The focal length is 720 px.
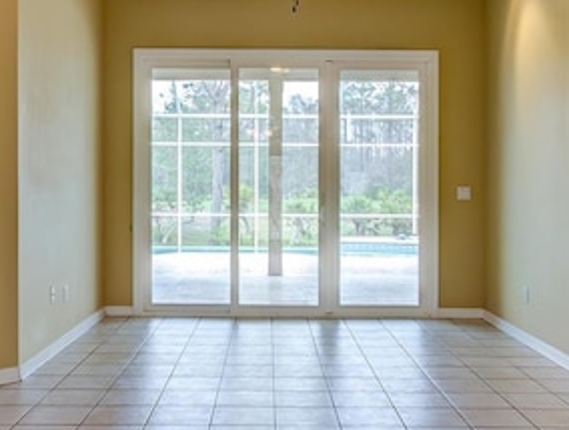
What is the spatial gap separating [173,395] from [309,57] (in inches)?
152

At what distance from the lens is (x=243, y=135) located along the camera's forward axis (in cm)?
715

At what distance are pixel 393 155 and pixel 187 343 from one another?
272cm

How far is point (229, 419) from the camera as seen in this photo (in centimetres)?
381

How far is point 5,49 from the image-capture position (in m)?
4.69

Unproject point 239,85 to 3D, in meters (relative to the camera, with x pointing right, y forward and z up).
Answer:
(-0.41, 7.14, 1.26)

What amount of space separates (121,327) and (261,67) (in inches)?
109

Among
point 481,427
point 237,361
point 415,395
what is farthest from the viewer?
point 237,361

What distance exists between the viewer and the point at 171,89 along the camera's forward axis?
23.7ft

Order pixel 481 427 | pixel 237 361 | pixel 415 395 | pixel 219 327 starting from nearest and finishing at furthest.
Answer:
pixel 481 427, pixel 415 395, pixel 237 361, pixel 219 327

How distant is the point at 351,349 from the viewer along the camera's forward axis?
5590 millimetres

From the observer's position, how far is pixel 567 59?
4.81 metres

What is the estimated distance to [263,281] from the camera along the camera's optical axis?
282 inches

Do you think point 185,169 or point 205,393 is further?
point 185,169

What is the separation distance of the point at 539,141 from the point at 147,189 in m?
3.75

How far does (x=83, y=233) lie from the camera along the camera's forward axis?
21.1 feet

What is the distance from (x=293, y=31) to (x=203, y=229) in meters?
2.11

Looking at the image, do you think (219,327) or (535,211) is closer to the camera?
(535,211)

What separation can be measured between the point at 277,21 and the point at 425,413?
4446 millimetres

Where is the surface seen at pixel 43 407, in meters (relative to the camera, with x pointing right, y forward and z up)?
(-1.32, 4.14, -1.07)

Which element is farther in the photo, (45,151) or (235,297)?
(235,297)

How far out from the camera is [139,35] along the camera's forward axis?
717 cm

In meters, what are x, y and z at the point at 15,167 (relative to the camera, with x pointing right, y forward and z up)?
(-1.67, 4.76, 0.30)
